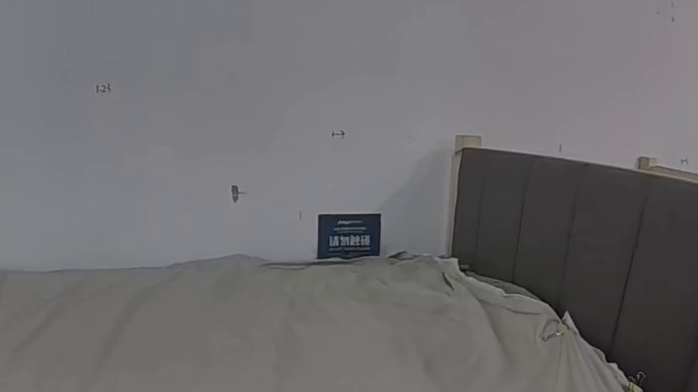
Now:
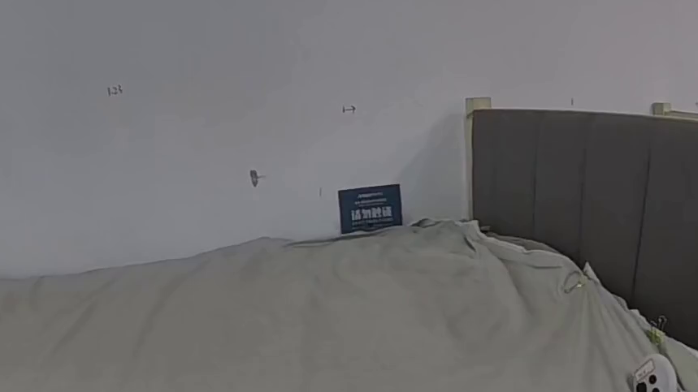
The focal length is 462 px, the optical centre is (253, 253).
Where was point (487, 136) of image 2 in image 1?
[474, 175]
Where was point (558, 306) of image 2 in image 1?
[536, 353]
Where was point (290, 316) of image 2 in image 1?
[263, 340]
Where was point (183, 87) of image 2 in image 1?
[173, 93]
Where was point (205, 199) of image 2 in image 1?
[183, 209]
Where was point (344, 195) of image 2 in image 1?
[323, 219]
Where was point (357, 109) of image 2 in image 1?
[347, 135]
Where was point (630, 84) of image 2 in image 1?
[618, 137]
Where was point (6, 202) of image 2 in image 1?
out of view
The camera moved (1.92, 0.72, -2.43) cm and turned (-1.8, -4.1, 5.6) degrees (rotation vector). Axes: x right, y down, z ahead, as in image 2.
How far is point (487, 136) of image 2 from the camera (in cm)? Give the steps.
Match in image 1: (474, 175)
Lens distortion: too large to triangulate
Depth by eye ≈ 100.9 cm
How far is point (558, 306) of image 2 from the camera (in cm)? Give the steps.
Match in image 1: (536, 353)
Lens distortion: too large to triangulate
Depth by eye ≈ 59.9 cm
